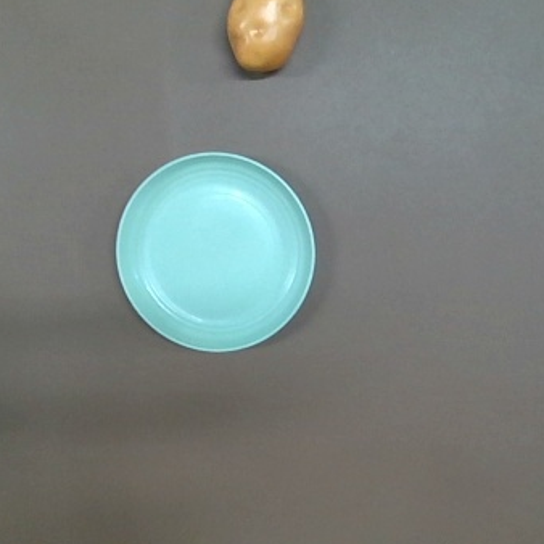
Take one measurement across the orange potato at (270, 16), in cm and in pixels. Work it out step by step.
Real span ~ 6.9 cm
Endpoints: (227, 16), (304, 16)
Span in pixels = 304 - 227 = 77 px
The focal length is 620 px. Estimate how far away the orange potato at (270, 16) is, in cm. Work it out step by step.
Distance from the camera = focal length * real span / span in pixels = 620 * 6.9 / 77 = 55.6 cm
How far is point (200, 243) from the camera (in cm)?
63.3
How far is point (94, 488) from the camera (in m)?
0.706
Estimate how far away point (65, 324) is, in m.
0.662
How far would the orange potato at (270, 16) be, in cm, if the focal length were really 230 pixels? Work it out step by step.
Distance from the camera = focal length * real span / span in pixels = 230 * 6.9 / 77 = 20.6 cm
